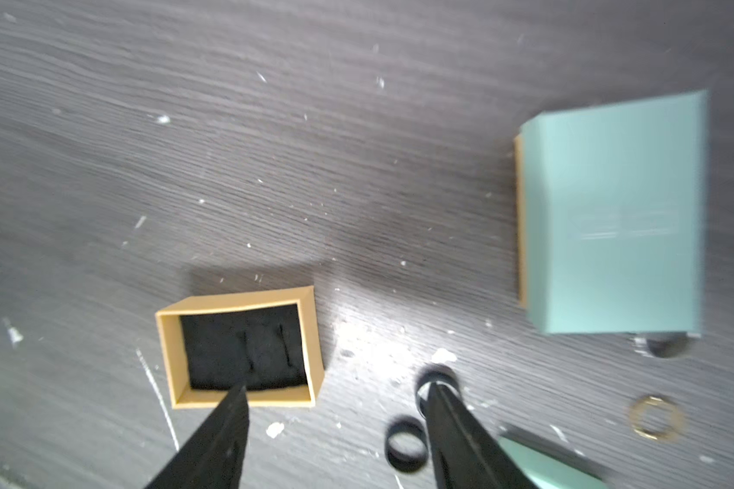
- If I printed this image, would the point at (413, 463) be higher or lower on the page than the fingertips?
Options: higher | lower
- lower
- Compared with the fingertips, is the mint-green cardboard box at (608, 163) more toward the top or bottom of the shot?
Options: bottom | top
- top
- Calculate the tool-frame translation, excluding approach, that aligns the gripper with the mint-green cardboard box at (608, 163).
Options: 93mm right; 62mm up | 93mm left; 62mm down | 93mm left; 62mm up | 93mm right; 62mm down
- 93mm right; 62mm up
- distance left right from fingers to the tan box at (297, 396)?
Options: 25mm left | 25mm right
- 25mm left
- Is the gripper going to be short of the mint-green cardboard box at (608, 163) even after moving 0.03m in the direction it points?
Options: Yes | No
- Yes
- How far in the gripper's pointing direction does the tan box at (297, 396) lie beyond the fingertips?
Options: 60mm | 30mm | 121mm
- 30mm
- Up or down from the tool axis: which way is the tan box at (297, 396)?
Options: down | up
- down
